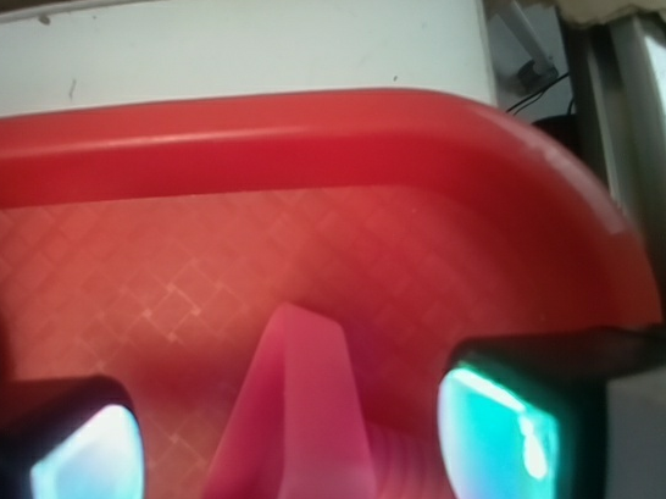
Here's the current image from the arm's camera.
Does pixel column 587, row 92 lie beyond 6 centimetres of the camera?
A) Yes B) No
A) Yes
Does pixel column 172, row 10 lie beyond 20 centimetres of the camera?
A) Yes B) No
B) No
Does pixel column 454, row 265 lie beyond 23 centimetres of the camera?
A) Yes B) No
B) No
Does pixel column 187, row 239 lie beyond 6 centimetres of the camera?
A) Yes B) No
A) Yes
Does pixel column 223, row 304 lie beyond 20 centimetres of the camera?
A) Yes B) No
B) No
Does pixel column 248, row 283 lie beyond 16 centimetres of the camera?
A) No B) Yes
A) No
